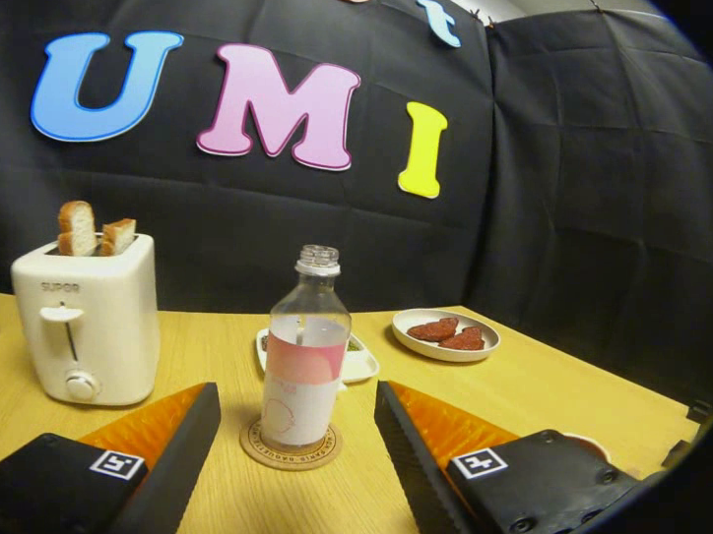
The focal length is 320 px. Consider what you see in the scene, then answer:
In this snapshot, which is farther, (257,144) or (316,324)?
(257,144)

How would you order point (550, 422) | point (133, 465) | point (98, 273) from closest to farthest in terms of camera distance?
point (133, 465)
point (98, 273)
point (550, 422)

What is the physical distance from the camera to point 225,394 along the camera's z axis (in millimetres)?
308

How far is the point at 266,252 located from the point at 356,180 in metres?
0.285

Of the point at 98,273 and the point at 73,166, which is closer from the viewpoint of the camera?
the point at 98,273

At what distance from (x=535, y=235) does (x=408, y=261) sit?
488mm

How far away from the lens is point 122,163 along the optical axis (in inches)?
17.08

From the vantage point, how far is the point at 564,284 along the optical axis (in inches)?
34.98

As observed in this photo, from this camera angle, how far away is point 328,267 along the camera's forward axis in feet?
0.701

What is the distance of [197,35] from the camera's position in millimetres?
430

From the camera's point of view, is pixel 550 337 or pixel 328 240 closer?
pixel 328 240

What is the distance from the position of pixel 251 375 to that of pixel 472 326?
0.421 metres

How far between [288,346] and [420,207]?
741 mm

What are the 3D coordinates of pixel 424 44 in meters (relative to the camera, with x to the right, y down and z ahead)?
(0.256, -0.795, 0.772)

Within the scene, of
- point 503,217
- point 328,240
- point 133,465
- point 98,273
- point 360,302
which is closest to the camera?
point 133,465

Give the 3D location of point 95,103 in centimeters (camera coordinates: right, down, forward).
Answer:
(-46.3, -34.7, 36.7)

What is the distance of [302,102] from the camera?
59.9 centimetres

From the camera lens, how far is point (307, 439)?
0.234 metres

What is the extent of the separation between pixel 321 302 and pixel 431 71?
0.965 m

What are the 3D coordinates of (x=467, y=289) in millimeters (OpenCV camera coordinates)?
(401, 94, 1114)

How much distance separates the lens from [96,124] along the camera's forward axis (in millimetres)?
382

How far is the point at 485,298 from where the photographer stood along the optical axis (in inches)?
43.26

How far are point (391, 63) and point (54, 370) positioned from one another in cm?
99.4
